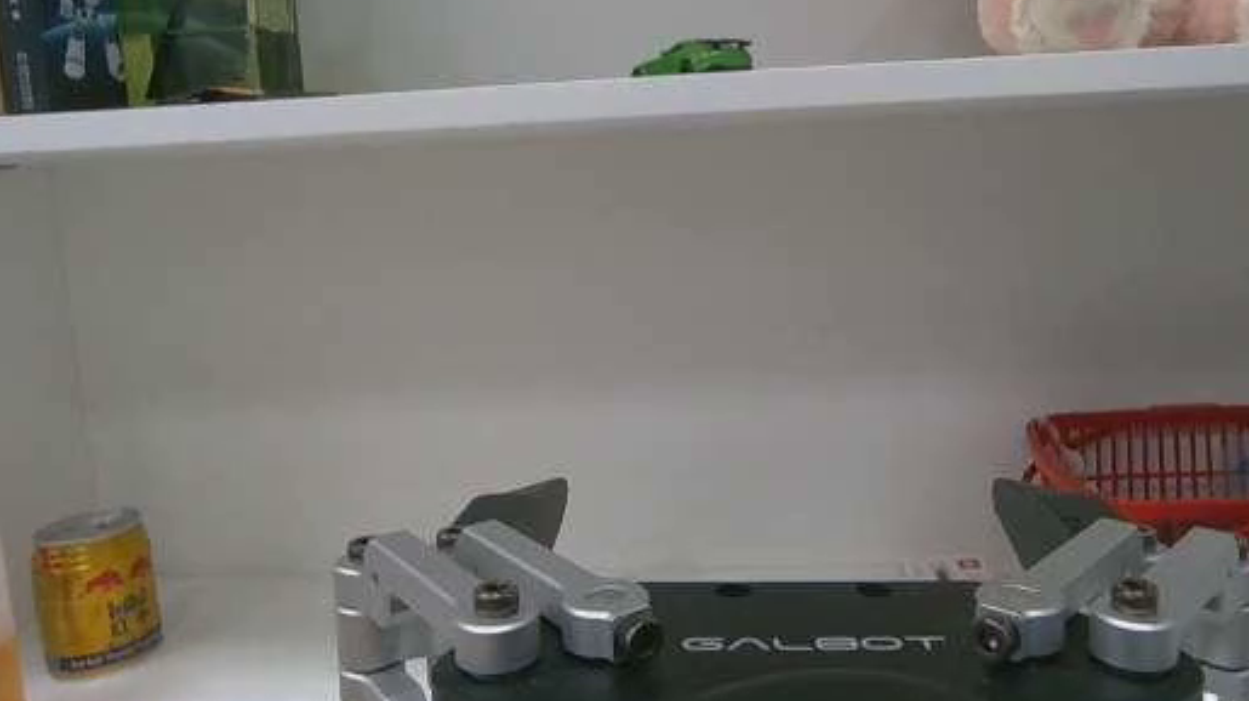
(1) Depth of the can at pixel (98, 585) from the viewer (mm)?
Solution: 592 mm
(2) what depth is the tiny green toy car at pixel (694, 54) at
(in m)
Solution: 0.493 m
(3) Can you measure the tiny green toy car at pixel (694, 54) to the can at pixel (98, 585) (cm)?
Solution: 49.7 cm
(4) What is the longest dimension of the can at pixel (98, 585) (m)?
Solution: 0.096 m
